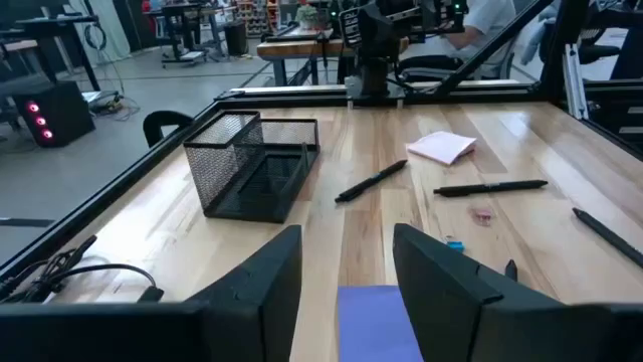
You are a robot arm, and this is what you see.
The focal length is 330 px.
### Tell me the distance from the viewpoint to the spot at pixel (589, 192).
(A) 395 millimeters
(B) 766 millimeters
A

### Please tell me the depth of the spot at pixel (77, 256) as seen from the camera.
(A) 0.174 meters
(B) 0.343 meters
B

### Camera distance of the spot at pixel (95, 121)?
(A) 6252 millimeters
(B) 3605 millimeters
B

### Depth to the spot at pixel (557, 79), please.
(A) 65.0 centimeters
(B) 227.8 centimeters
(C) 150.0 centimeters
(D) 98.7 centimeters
A

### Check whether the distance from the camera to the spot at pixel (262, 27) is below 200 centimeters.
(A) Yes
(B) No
B

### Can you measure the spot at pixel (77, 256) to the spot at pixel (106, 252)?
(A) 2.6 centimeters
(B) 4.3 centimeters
A

